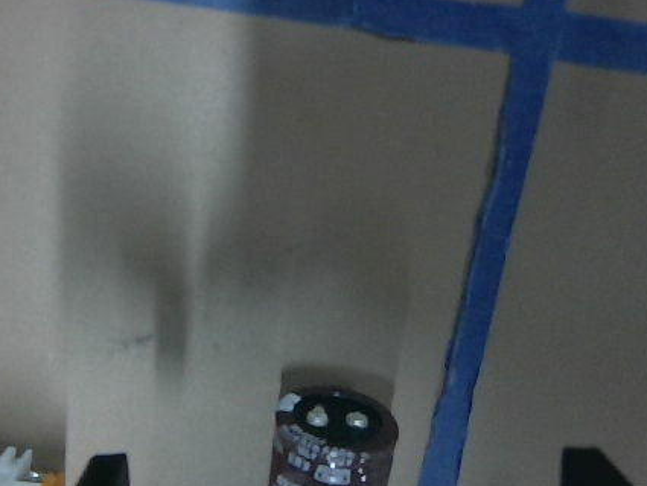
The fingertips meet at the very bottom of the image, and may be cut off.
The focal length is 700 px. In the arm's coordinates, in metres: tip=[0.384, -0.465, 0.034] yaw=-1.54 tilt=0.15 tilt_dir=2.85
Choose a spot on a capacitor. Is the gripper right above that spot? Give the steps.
Capacitor: at (335, 436)
Where the gripper would land: (338, 459)
Error right in the image ≈ -0.001 m
Error up in the image ≈ 0.003 m
Image right, in the arm's axes = (cos(yaw), sin(yaw)) = (cos(-1.54), sin(-1.54)) = (0.031, -1.000)
Image up, in the arm's axes = (-sin(yaw), cos(yaw)) = (1.000, 0.031)
Move = error right × image right + error up × image up = -0.001 × (0.031, -1.000) + 0.003 × (1.000, 0.031) = (0.003, 0.001) m
Goal = tip + move = (0.384, -0.465) + (0.003, 0.001) = (0.387, -0.464) m
Distance to move = √(0.003² + 0.001²) = 0.003 m
Lined up (within 0.02 m)? 0.003 < 0.02, so yes
